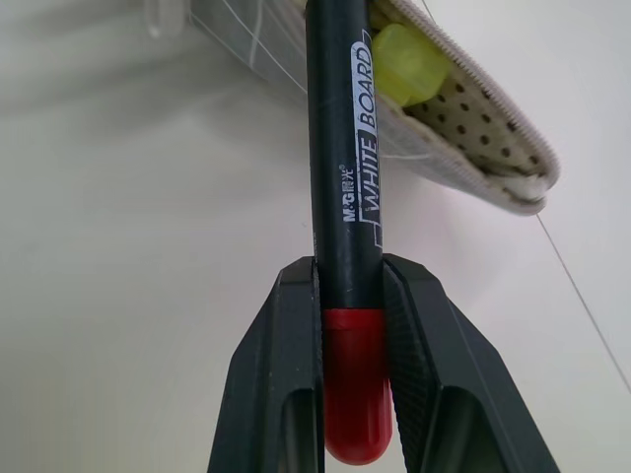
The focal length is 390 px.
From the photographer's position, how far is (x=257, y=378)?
0.202 feet

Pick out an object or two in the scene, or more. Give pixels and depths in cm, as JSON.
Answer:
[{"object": "red marker", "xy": [344, 177], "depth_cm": 9.2}, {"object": "yellow highlighter", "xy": [409, 59], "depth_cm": 13.5}]

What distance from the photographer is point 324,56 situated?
97mm

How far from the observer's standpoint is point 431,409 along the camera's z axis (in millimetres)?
61

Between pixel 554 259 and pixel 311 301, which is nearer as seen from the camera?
pixel 311 301

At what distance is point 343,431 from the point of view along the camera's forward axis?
3.30 inches

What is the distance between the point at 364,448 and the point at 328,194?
5.7 cm

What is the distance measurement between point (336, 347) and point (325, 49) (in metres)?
0.072

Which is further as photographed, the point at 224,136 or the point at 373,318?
the point at 224,136

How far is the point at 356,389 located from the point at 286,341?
0.093ft

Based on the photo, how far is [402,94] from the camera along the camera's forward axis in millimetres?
142

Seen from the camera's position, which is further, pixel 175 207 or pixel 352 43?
pixel 175 207

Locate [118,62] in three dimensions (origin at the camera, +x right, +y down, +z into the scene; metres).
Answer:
(-0.092, -0.083, 0.184)

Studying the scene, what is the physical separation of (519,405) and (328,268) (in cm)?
4.5

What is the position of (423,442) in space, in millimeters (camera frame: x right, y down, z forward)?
(19, 35, 64)

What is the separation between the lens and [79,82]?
0.175 meters

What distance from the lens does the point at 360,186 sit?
0.092 meters

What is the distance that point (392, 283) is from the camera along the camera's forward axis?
0.266ft
